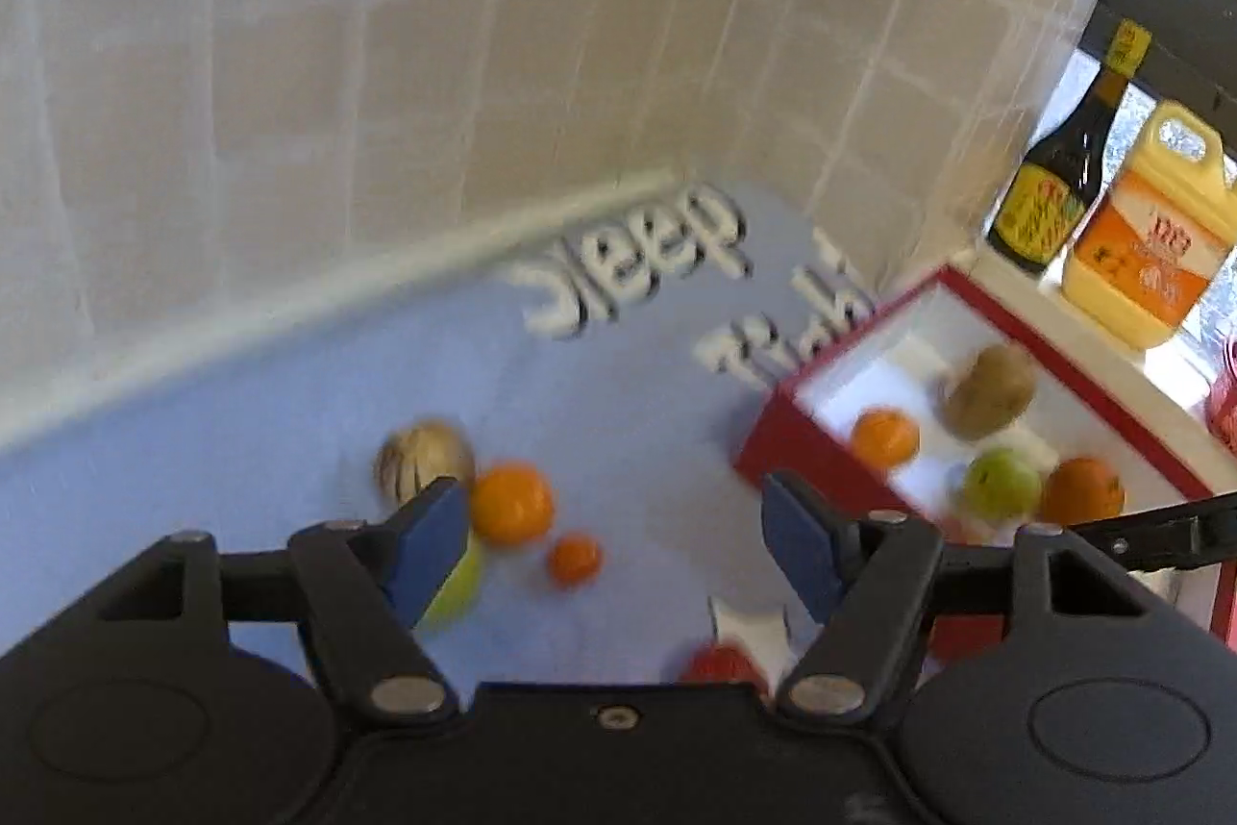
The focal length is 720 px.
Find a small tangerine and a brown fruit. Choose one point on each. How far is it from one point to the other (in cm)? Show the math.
Small tangerine: pixel (574, 559), depth ≈ 29.7 cm
Brown fruit: pixel (420, 456), depth ≈ 29.7 cm
Difference in the image plane ≈ 8.0 cm
Depth difference = 29.7 − 29.7 = 0.0 cm
Total distance = √(difference in the image plane² + depth difference²) = √(8.0² + 0.0²) = 8.0 cm
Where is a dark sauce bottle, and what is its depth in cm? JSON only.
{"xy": [1066, 182], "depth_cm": 56.4}
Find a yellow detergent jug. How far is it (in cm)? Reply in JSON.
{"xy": [1157, 230], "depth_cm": 51.9}
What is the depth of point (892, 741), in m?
0.052
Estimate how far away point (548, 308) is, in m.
0.421
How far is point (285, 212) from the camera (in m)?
0.325
